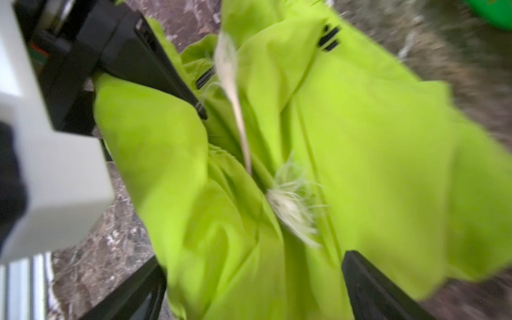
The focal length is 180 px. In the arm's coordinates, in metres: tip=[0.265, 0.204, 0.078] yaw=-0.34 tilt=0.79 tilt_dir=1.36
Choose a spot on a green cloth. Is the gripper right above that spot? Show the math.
Green cloth: at (411, 172)
Going straight down, the gripper lands at: (263, 250)
Error right in the picture ~ 0.114 m
Error up in the picture ~ 0.053 m
Picture right, in the arm's axes = (cos(yaw), sin(yaw)) = (cos(-0.34), sin(-0.34)) = (0.943, -0.333)
Picture up, in the arm's axes = (-sin(yaw), cos(yaw)) = (0.333, 0.943)
Move = error right * picture right + error up * picture up = 0.114 * (0.943, -0.333) + 0.053 * (0.333, 0.943) = (0.125, 0.012) m
New position = tip + move = (0.265, 0.204) + (0.125, 0.012) = (0.390, 0.216) m
Length of the move = sqrt(0.125**2 + 0.012**2) = 0.126 m
Lined up (within 0.02 m)? 0.126 >= 0.02, so no
